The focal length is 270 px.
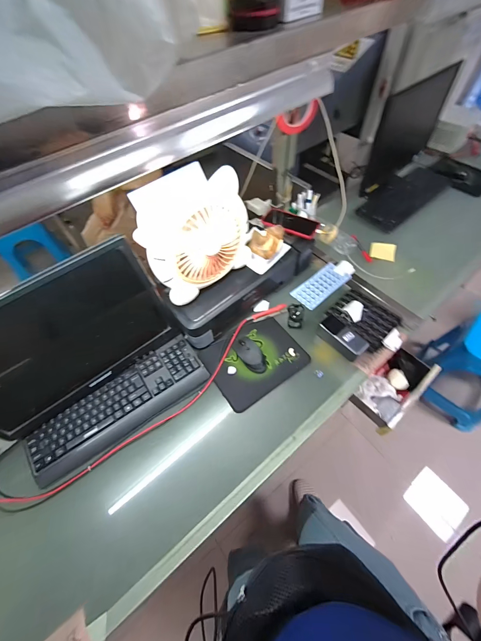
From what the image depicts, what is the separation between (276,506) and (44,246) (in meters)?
1.968

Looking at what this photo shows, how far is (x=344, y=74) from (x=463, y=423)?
5.716 ft

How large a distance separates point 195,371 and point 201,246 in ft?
1.035

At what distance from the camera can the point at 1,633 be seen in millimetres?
478

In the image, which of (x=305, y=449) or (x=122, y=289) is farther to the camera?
(x=305, y=449)

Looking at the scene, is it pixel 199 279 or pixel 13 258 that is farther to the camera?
pixel 13 258

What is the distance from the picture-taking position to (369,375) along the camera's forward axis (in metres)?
0.702

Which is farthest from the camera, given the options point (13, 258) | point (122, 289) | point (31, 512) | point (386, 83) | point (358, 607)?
point (13, 258)

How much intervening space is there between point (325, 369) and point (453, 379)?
3.678 ft

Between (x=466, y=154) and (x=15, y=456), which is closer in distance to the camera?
(x=15, y=456)

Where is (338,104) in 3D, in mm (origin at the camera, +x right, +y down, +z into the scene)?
(499, -1106, 1360)

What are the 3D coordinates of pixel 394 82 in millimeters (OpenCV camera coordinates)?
(737, -1137, 1269)

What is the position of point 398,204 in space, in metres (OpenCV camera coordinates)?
(0.618, -0.456, 1.042)

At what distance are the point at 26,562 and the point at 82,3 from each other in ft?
2.796

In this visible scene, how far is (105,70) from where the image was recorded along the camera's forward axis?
0.205 metres

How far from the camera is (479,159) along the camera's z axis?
1.274 metres

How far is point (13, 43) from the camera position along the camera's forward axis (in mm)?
170

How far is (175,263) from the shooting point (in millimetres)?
577

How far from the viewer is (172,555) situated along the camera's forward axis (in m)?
0.522

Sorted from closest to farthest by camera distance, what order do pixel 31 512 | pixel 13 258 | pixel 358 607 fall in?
pixel 358 607 < pixel 31 512 < pixel 13 258

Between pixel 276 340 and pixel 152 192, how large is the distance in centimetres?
50.3

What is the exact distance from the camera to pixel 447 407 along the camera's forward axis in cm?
125.4

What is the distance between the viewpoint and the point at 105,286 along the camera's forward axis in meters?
0.862
